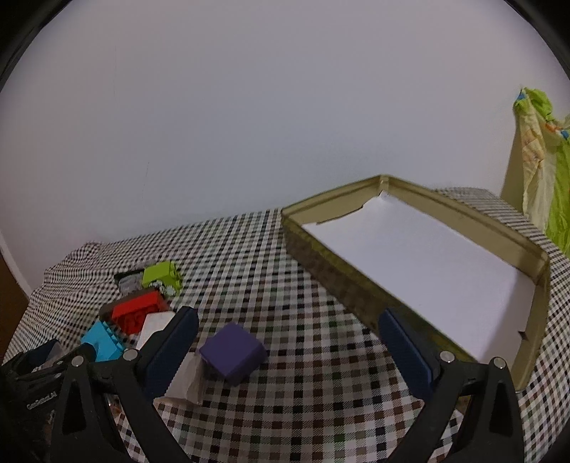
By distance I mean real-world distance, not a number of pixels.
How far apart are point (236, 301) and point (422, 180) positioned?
15.45 inches

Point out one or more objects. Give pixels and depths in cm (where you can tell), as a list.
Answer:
- gold tray (342, 281): 17.3 cm
- yellow-green bag (542, 160)
- checked cloth (321, 392): 12.6 cm
- purple cube (233, 353): 14.1 cm

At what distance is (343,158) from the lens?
1.108 feet

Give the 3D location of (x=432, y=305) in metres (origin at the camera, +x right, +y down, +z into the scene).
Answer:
(0.130, 0.054, 0.160)

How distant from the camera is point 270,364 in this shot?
150mm

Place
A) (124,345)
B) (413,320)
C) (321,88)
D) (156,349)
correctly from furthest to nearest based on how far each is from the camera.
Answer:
(321,88), (124,345), (413,320), (156,349)

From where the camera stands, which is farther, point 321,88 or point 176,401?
point 321,88

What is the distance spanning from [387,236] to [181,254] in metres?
0.286

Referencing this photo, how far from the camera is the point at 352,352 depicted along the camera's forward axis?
0.148m

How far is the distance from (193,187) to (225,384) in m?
0.327

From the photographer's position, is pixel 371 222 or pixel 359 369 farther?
pixel 371 222

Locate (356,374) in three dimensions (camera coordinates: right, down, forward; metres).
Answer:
(0.049, 0.093, 0.132)

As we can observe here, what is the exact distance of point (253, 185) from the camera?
36.0 cm

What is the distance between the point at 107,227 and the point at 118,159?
17.4 cm

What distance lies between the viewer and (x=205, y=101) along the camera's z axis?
0.906 feet

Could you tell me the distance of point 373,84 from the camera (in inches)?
10.32

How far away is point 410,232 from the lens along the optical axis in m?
0.251

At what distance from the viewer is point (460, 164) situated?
0.331m
